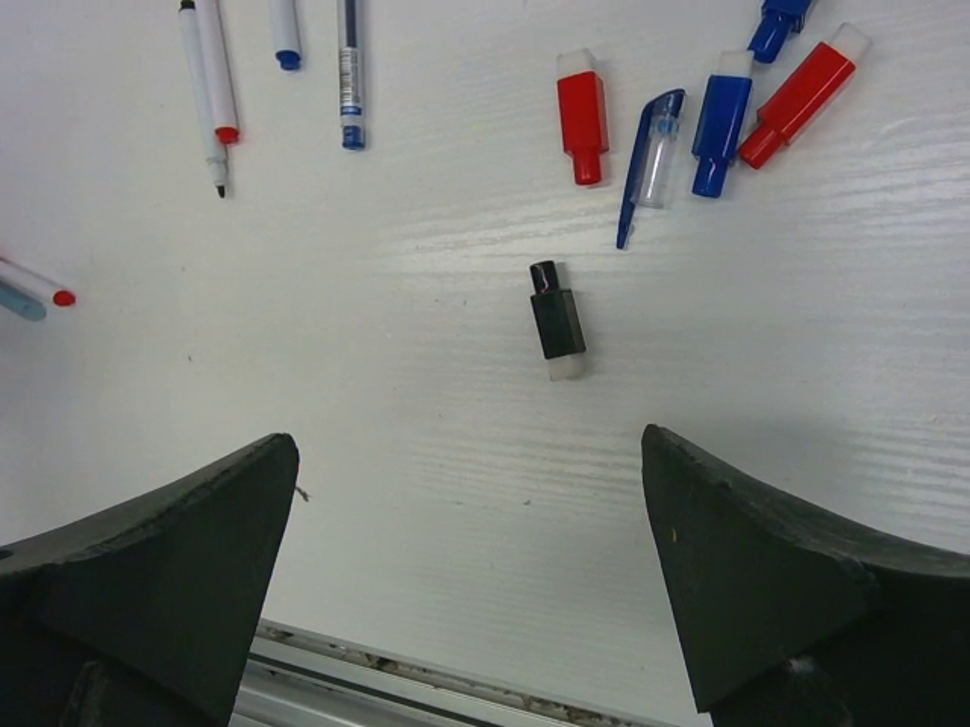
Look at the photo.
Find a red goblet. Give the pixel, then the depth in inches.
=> not in this picture
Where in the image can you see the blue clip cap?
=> (649, 152)
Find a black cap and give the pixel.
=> (556, 318)
